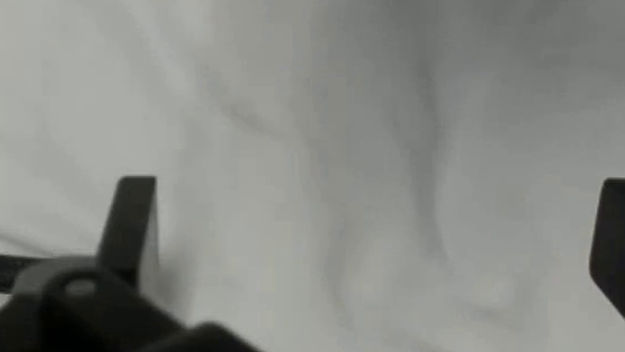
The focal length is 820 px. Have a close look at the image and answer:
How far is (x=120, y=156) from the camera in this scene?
0.304 metres

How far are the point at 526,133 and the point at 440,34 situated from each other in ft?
0.155

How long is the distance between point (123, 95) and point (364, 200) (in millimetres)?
97

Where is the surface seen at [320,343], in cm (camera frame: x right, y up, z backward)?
(0.2, -6.5, -33.2)

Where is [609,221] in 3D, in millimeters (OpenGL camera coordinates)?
(56, -8, -164)

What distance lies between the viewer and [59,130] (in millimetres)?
301

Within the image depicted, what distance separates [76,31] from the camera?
0.286m

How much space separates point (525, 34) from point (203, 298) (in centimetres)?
15.6

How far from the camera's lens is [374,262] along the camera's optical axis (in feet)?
1.044

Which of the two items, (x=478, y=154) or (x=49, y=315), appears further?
(x=478, y=154)

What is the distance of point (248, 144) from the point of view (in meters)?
0.302

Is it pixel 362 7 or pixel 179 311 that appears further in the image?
pixel 179 311

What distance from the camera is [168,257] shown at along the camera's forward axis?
0.320 metres

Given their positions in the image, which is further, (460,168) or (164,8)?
(460,168)

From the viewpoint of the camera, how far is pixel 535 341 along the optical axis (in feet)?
1.079

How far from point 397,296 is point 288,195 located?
57 millimetres

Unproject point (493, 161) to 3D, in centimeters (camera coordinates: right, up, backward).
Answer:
(6.3, 0.6, -30.2)

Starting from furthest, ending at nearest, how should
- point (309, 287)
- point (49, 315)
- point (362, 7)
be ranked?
point (309, 287) → point (362, 7) → point (49, 315)

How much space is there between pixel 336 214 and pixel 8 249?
0.130 m

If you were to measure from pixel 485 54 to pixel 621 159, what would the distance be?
6.1 centimetres

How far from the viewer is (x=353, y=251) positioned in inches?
12.48

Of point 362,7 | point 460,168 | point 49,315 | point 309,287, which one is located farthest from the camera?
point 309,287

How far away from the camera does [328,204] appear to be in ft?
1.017
